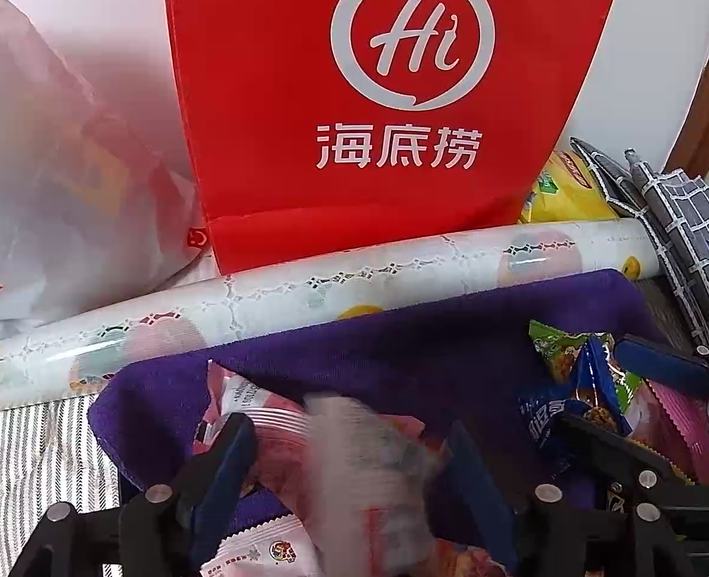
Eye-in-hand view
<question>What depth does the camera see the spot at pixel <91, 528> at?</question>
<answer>It's roughly 5.7 cm from the lens.</answer>
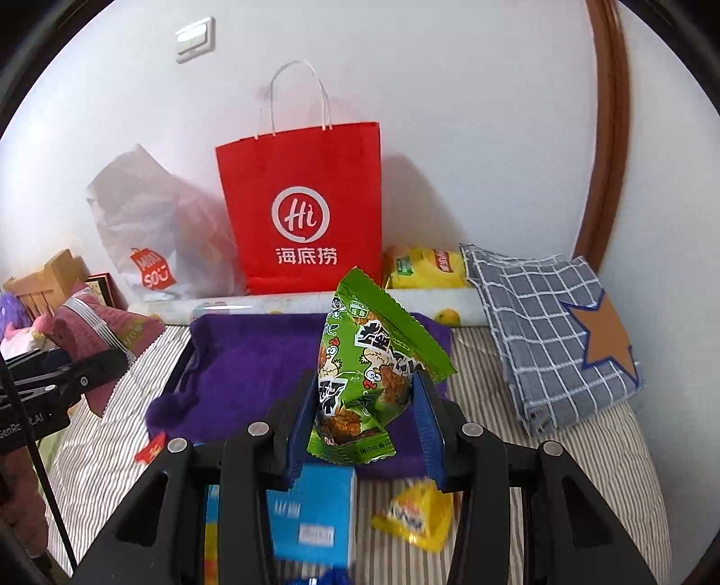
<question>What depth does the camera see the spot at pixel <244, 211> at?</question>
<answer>It's roughly 35.6 cm from the lens.</answer>
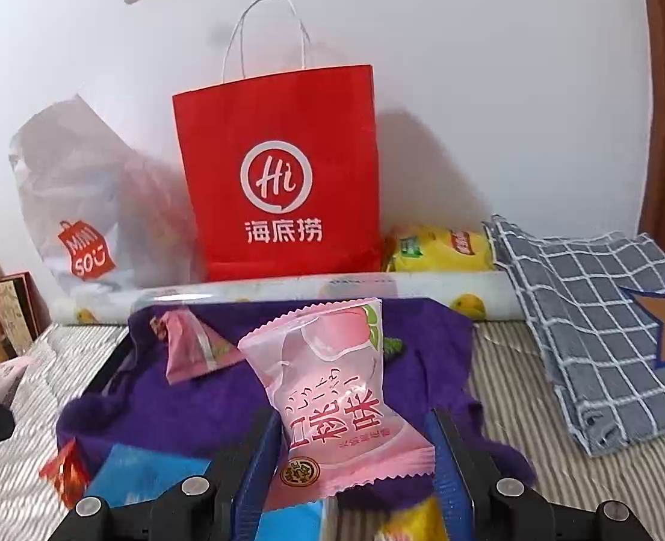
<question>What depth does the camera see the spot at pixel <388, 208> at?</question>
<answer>It's roughly 52.9 cm from the lens.</answer>
